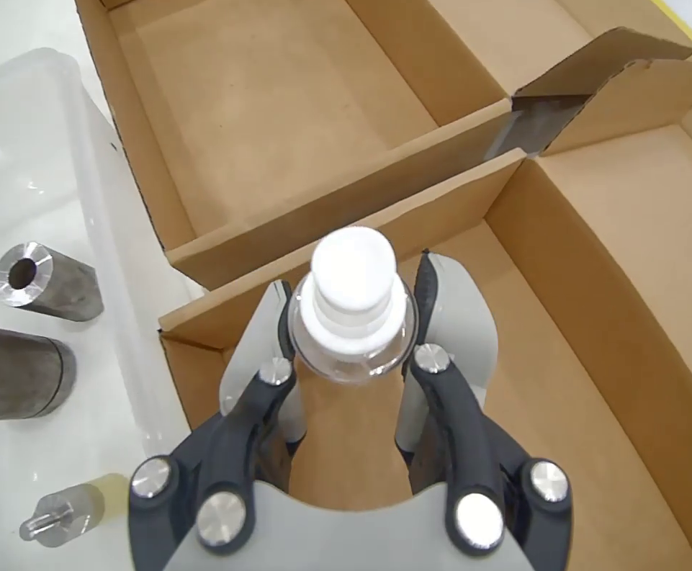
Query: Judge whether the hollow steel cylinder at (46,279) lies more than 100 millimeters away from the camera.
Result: yes
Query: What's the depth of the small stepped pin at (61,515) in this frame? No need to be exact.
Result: 160 millimeters
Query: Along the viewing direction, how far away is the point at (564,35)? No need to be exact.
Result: 272 millimeters
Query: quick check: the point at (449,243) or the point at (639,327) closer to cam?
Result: the point at (639,327)
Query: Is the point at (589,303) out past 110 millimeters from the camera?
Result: yes
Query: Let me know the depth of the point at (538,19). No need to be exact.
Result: 260 millimeters
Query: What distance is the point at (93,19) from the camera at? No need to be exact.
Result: 252 millimeters
